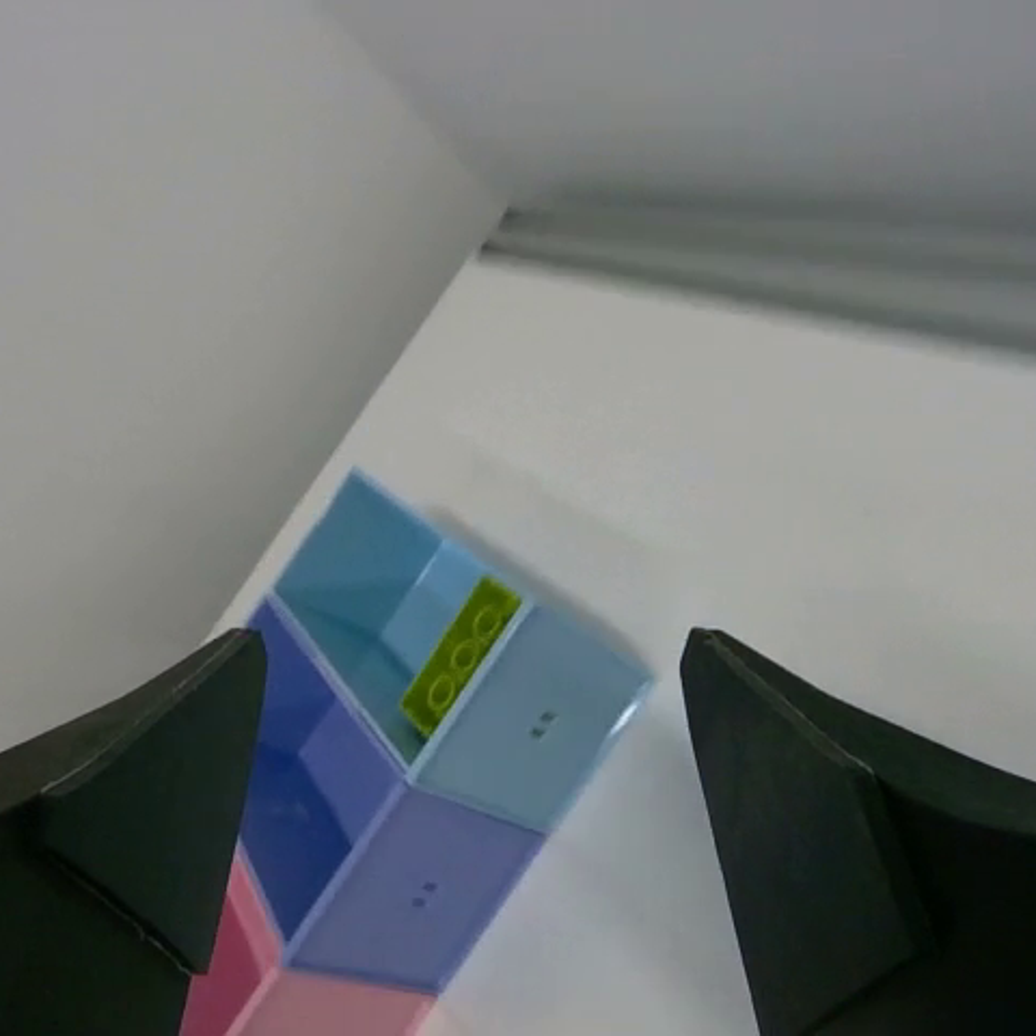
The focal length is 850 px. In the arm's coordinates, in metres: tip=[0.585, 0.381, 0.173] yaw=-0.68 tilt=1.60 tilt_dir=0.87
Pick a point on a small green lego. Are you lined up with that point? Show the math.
Small green lego: pixel (488, 605)
Going straight down, the gripper lands at: (847, 900)
Offset right in the image ≈ -0.086 m
Offset up in the image ≈ 0.118 m
Image right, in the arm's axes = (cos(yaw), sin(yaw)) = (cos(-0.68), sin(-0.68)) = (0.778, -0.629)
Image up, in the arm's axes = (-sin(yaw), cos(yaw)) = (0.629, 0.778)
Move = offset right × image right + offset up × image up = -0.086 × (0.778, -0.629) + 0.118 × (0.629, 0.778) = (0.007, 0.146) m
New position = tip + move = (0.585, 0.381) + (0.007, 0.146) = (0.592, 0.527) m
Length of the move = √(0.007² + 0.146²) = 0.146 m
Lined up (within 0.02 m)? 0.146 ≥ 0.02, so no
